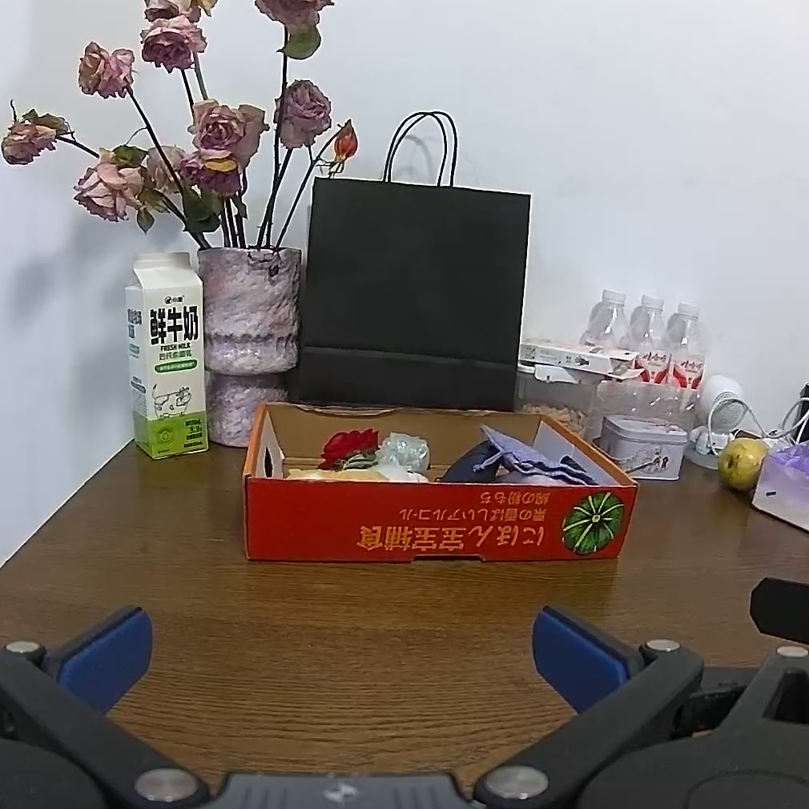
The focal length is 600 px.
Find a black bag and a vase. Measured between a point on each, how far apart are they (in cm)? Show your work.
Black bag: at (415, 275), depth ≈ 64.3 cm
Vase: at (250, 285), depth ≈ 63.8 cm
Offset in the image plane ≈ 18.4 cm
Depth offset = 64.3 - 63.8 = 0.5 cm
Straight-line distance = √(offset in the image plane² + depth offset²) = √(18.4² + 0.5²) = 18.4 cm
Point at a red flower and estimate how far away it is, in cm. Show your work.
Pixel: (361, 440)
Opposite edges: (321, 456), (378, 435)
Apparent size = √((378 - 321)² + (456 - 435)²) = 61 px
True size ≈ 5.2 cm
Depth = focal length × true size / apparent size = 600 × 5.2 / 61 = 51.1 cm
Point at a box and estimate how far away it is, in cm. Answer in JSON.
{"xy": [295, 521], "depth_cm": 44.6}
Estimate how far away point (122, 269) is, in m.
0.754
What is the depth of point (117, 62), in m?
0.490
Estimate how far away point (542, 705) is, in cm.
31.3
